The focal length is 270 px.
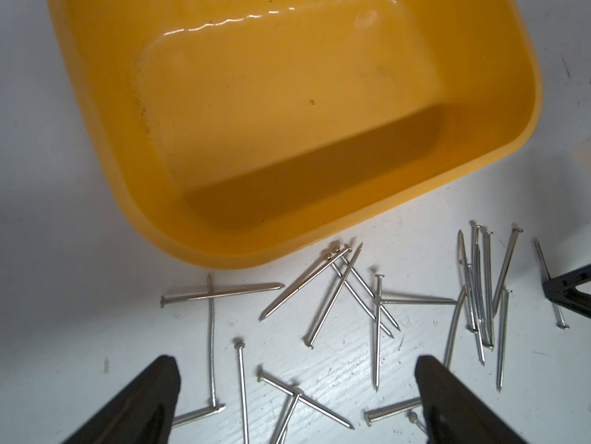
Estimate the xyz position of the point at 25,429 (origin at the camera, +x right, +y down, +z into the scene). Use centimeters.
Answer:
(-14.2, 10.1, 14.4)

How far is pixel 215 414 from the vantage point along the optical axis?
16.4 centimetres

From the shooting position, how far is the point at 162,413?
0.087 metres

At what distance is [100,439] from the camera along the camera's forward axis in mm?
63

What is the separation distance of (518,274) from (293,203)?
203 mm

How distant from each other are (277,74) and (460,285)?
20.6 cm

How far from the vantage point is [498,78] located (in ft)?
0.560

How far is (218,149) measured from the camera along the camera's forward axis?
17.5 centimetres

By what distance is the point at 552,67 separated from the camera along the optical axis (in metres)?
0.257

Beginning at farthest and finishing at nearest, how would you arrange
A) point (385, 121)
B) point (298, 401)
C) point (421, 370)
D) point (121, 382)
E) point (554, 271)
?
point (554, 271)
point (385, 121)
point (298, 401)
point (121, 382)
point (421, 370)

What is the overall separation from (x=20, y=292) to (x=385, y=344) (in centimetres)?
22.4

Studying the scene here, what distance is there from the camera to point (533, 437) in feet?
0.699

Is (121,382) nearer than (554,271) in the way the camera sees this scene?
Yes

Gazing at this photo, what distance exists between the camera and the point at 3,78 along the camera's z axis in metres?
0.155

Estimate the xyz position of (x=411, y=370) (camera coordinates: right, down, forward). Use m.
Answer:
(0.085, 0.101, 0.195)

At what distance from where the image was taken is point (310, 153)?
0.189 metres

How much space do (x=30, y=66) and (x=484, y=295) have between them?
1.138 feet

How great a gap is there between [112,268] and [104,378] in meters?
0.057

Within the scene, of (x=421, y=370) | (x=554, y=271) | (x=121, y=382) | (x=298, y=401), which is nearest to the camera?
(x=421, y=370)

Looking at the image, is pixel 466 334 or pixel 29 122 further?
pixel 466 334

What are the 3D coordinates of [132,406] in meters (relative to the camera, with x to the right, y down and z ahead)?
(-0.044, 0.046, 0.073)

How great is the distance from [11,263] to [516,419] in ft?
1.177

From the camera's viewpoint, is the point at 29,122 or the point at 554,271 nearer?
the point at 29,122
